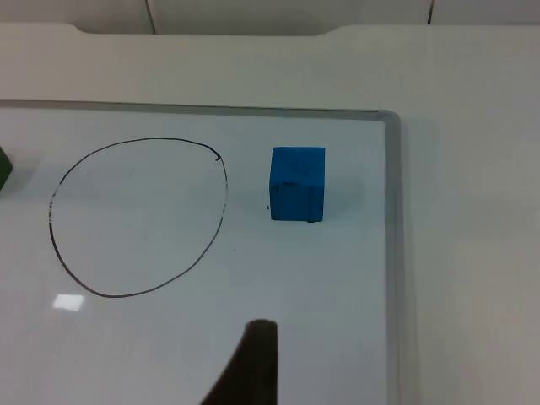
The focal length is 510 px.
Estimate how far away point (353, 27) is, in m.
0.69
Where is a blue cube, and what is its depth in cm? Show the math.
Pixel: (297, 172)
Edge pixels: (295, 221), (298, 146)
Span in the image = √((298 - 295)² + (221 - 146)²) = 75 px
Real span ≈ 6.8 cm
Depth = focal length × real span / span in the image = 510 × 6.8 / 75 = 46.2 cm
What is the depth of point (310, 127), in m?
0.56
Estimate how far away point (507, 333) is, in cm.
39.2
